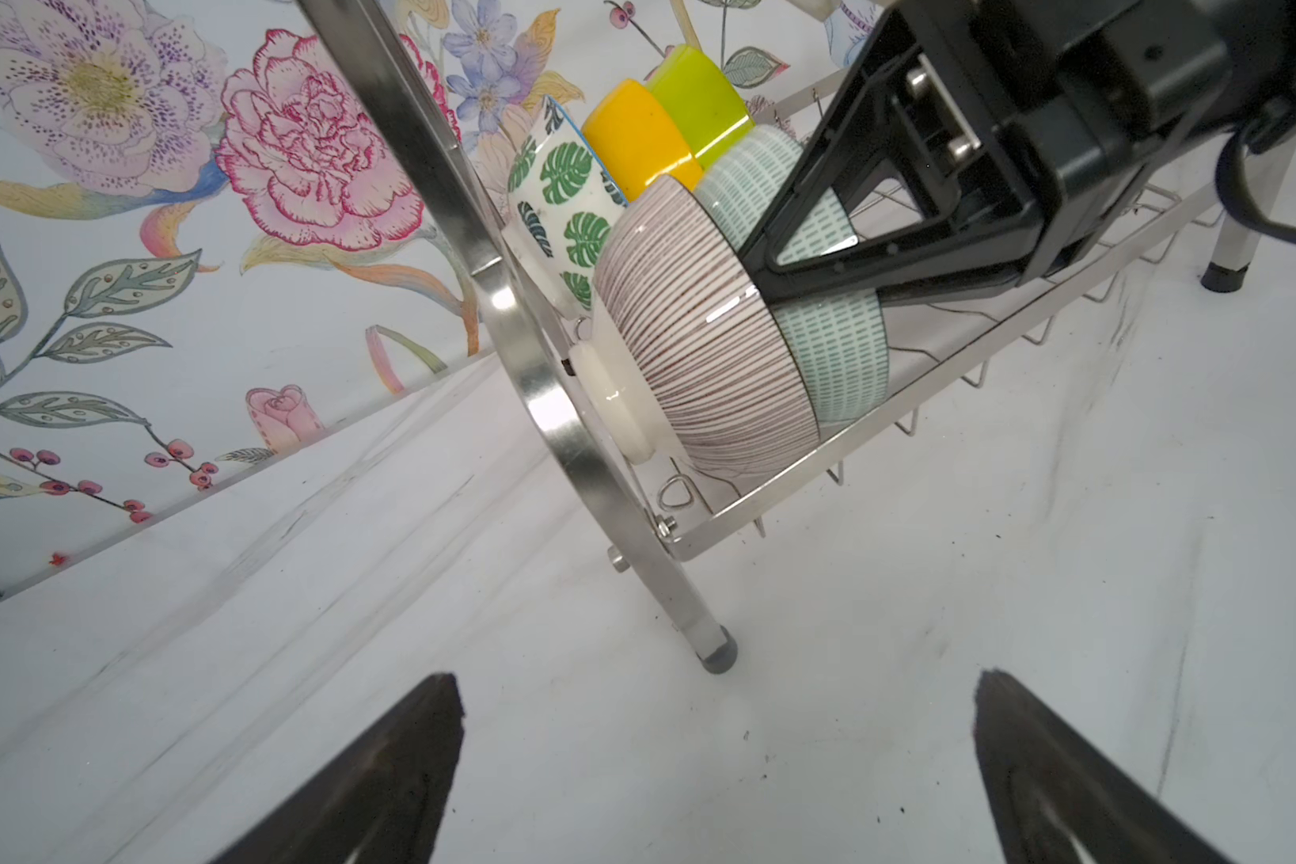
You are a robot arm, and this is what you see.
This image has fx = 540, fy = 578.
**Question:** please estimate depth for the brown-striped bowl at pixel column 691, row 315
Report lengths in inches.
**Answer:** About 6.1 inches from the camera.

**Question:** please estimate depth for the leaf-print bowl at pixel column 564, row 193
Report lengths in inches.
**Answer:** About 9.3 inches from the camera.

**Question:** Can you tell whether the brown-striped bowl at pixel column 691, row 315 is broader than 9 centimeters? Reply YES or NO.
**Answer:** NO.

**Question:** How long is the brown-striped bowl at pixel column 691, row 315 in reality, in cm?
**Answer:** around 9.4 centimeters

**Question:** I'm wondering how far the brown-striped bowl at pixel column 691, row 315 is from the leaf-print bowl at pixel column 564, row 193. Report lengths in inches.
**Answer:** roughly 4.7 inches

